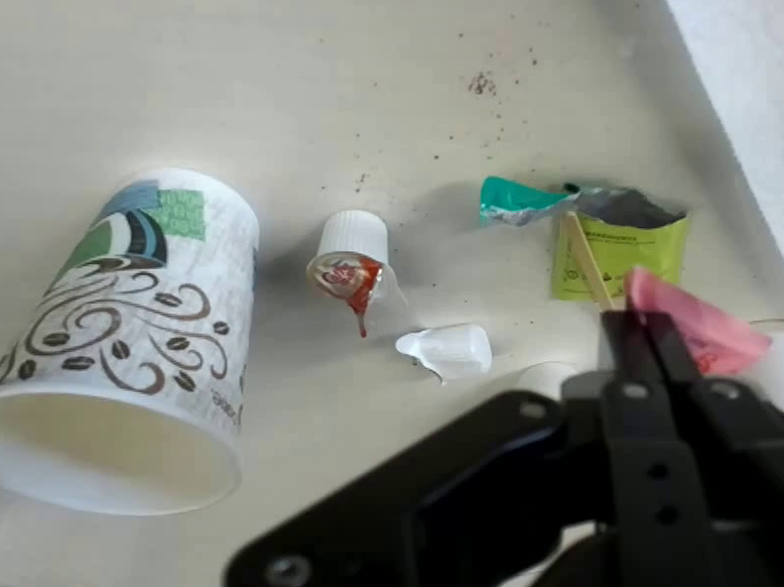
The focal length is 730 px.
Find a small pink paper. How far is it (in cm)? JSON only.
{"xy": [727, 346], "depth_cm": 17.3}
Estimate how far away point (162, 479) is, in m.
0.26
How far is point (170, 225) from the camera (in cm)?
26.7
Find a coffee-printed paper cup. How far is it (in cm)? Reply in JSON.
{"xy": [96, 425], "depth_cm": 23.4}
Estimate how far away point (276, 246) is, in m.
0.33
